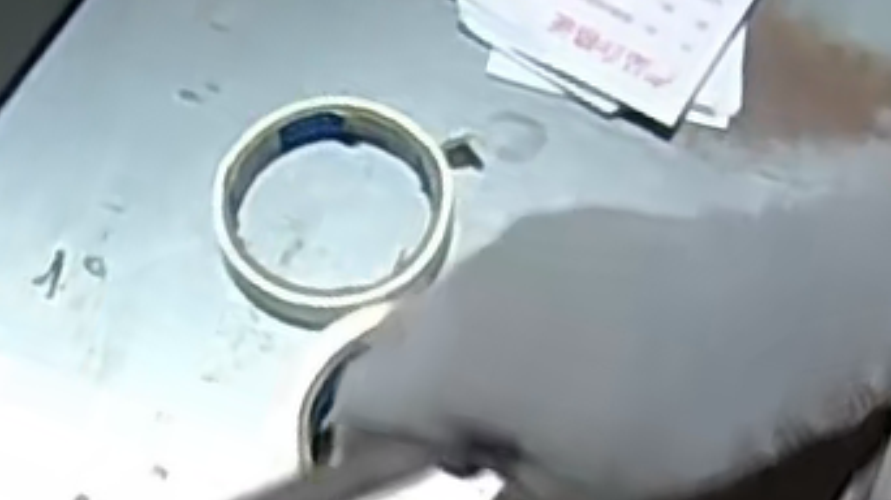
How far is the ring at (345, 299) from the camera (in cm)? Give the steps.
Edge pixels: (218, 168), (478, 168)
True size ≈ 9.9 cm
Apparent size = 478 − 218 = 260 px
Focal length ≈ 1590 px
Depth = focal length × true size ÷ apparent size = 1590 × 9.9 ÷ 260 = 60.5 cm
